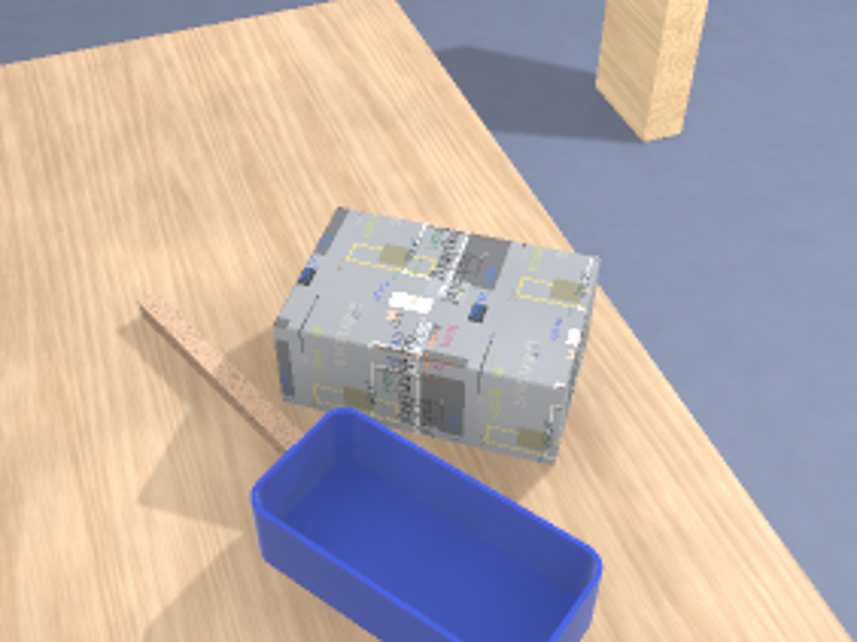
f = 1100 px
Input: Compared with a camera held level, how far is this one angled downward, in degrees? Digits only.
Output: 46
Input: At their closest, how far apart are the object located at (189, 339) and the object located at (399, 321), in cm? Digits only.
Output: 0.8
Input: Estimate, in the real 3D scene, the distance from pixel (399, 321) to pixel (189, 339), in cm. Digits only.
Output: 11.5
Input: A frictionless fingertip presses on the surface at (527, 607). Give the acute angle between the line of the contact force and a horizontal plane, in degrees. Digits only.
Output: 90
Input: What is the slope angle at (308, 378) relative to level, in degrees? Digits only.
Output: 90
